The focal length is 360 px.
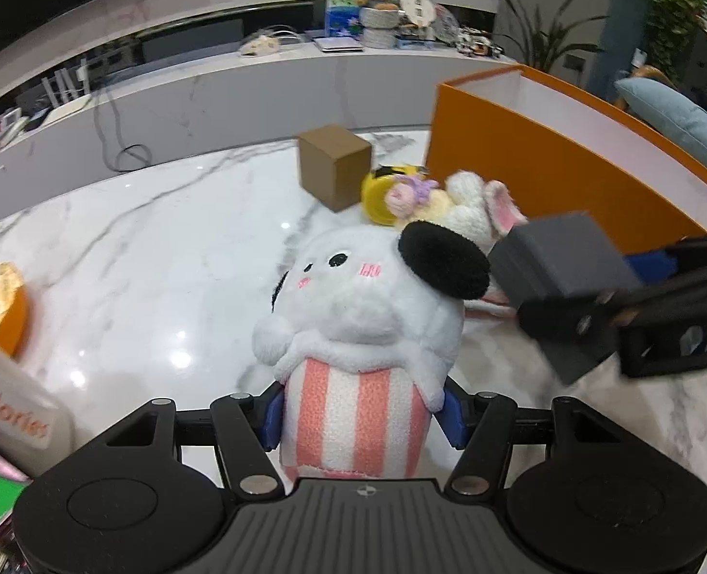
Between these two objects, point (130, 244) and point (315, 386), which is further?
point (130, 244)

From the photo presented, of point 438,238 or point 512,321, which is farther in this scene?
point 512,321

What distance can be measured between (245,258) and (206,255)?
0.119 ft

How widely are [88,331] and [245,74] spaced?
1074mm

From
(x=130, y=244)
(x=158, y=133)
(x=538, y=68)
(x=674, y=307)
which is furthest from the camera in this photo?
(x=538, y=68)

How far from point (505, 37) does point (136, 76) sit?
162.3 cm

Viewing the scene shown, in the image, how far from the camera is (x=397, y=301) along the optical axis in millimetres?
115

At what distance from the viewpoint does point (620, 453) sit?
0.056m

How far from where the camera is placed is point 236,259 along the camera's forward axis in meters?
0.285

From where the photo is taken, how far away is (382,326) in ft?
0.364

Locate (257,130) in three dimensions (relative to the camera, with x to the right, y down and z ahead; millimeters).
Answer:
(-345, -561, 1177)

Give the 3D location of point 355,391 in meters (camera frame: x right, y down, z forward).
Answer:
(0.001, 0.032, 0.109)

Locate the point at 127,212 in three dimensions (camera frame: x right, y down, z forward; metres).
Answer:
(-0.244, -0.080, 0.329)

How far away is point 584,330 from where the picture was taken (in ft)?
0.371

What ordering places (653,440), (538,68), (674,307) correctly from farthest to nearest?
(538,68) > (653,440) > (674,307)

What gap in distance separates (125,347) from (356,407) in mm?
211

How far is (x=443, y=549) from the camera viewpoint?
0.043 metres

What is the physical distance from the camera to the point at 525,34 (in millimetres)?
1179

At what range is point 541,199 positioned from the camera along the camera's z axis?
248 millimetres

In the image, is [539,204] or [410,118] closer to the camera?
[539,204]

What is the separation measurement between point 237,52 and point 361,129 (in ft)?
1.907

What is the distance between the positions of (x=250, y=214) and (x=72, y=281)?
19.1cm

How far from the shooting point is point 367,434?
10.4cm
